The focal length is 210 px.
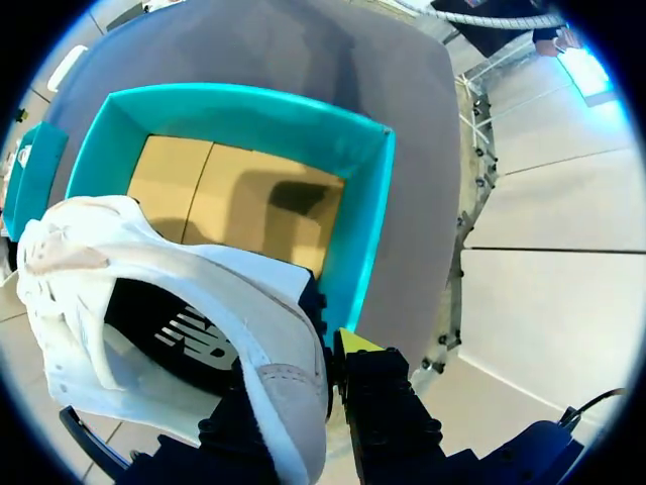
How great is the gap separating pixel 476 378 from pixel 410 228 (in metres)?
1.227

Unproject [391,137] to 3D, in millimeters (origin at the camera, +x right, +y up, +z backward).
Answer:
(65, 102, -173)

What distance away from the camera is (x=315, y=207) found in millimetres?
300

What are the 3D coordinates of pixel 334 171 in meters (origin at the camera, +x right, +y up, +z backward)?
(0.019, 0.110, -0.293)

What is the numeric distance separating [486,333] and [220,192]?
1.379 meters

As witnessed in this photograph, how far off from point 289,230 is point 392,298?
0.195 metres

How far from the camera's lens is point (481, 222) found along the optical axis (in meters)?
1.109

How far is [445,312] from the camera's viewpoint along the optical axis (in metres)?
1.185

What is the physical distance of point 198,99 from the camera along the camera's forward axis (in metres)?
0.160

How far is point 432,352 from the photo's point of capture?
118.1 centimetres

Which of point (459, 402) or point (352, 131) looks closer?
point (352, 131)

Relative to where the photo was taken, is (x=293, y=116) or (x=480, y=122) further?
(x=480, y=122)

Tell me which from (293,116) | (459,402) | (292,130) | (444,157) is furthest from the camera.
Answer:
(459,402)

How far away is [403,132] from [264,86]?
0.862 ft

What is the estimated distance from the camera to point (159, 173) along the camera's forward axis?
25.4 centimetres

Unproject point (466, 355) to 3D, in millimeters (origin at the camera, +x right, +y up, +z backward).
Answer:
(963, -709, -1035)

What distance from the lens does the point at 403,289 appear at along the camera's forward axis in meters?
0.332

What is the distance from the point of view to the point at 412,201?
333mm

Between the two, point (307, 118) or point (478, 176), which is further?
point (478, 176)

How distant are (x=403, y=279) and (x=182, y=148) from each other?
420 mm

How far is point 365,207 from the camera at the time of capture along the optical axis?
198 mm

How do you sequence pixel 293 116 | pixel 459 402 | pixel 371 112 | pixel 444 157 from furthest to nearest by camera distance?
pixel 459 402
pixel 444 157
pixel 371 112
pixel 293 116

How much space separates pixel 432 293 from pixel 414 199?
0.171m
